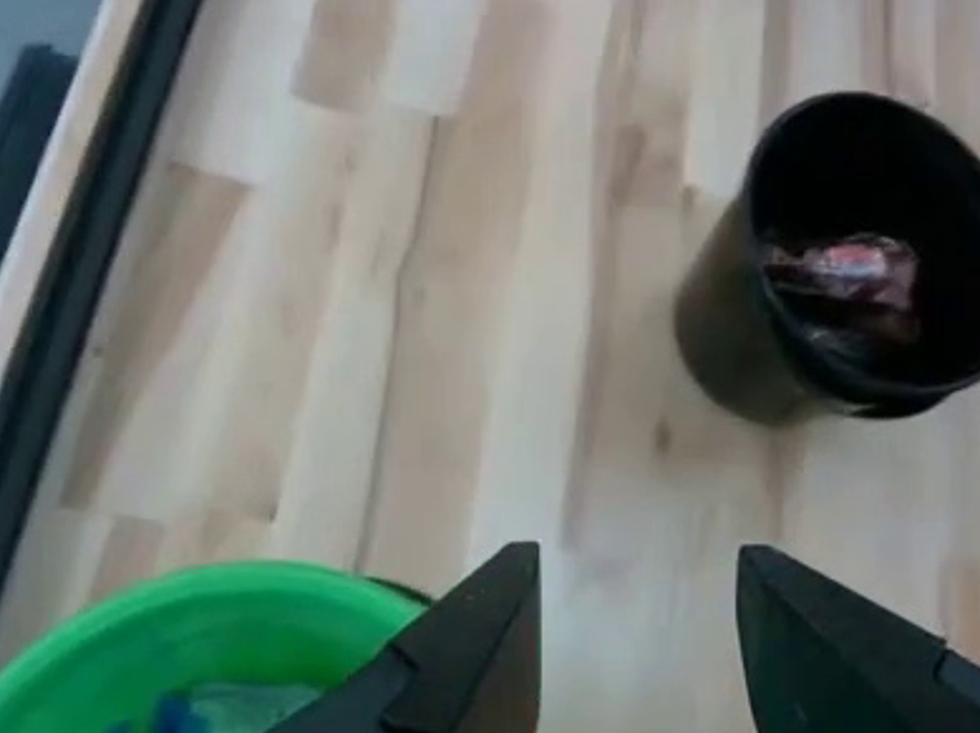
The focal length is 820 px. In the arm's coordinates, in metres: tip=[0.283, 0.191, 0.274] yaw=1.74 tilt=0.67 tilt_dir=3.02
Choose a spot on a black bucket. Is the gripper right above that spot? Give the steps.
Black bucket: at (860, 167)
Spot straight below the gripper: (459, 648)
Offset right in the image ≈ 0.186 m
Offset up in the image ≈ 0.232 m
Image right, in the arm's axes = (cos(yaw), sin(yaw)) = (cos(1.74), sin(1.74)) = (-0.168, 0.986)
Image up, in the arm's axes = (-sin(yaw), cos(yaw)) = (-0.986, -0.168)
Move = offset right * image right + offset up * image up = 0.186 * (-0.168, 0.986) + 0.232 * (-0.986, -0.168) = (-0.260, 0.144) m
Target = tip + move = (0.283, 0.191) + (-0.260, 0.144) = (0.023, 0.335) m
Distance to move = sqrt((-0.260)^2 + 0.144^2) = 0.297 m
Lined up (within 0.02 m)? 0.297 >= 0.02, so no
